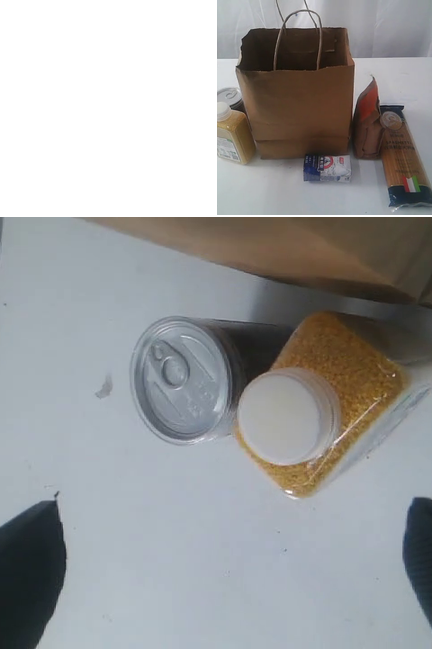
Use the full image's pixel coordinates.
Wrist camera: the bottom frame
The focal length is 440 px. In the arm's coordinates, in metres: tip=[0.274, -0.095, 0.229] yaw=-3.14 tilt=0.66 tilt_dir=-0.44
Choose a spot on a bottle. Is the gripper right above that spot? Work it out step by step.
Bottle: at (319, 406)
Spot straight below the gripper: (418, 436)
Gap right in the image ≈ -0.004 m
Gap up in the image ≈ 0.030 m
Image right, in the arm's axes = (cos(yaw), sin(yaw)) = (cos(-3.14), sin(-3.14)) = (-1.000, -0.002)
Image up, in the arm's axes = (-sin(yaw), cos(yaw)) = (0.002, -1.000)
Move = gap right * image right + gap up * image up = -0.004 * (-1.000, -0.002) + 0.030 * (0.002, -1.000) = (0.004, -0.030) m
Target = tip + move = (0.274, -0.095) + (0.004, -0.030) = (0.278, -0.125) m
Distance to move = sqrt(0.004^2 + (-0.030)^2) = 0.030 m
Lined up (within 0.02 m)? 0.030 >= 0.02, so no
